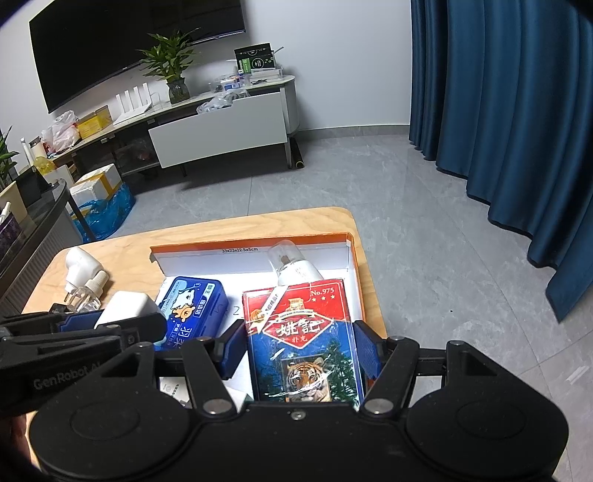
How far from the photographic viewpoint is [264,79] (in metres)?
1.110

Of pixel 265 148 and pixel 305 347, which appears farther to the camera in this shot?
pixel 265 148

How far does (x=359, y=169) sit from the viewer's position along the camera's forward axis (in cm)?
127.0

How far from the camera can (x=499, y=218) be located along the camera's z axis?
2.817 ft

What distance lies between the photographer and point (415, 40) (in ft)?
3.254

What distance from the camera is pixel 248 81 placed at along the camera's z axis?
1.108 metres

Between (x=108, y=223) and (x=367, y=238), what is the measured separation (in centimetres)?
115.5

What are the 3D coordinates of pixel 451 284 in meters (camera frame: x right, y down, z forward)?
(0.457, 0.073, 0.732)

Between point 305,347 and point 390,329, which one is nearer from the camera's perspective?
point 305,347

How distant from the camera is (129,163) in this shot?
1.234 metres

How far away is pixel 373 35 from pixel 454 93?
598 mm

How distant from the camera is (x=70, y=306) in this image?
0.273 m

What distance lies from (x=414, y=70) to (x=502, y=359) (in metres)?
1.410

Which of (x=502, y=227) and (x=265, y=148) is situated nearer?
(x=502, y=227)

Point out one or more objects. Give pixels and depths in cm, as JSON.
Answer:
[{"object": "card pack", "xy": [302, 334], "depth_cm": 13.2}]

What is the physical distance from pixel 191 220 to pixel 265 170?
47.3 cm

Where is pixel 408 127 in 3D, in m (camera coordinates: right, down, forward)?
(0.691, -0.836, 1.500)

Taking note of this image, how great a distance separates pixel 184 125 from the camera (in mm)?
1016
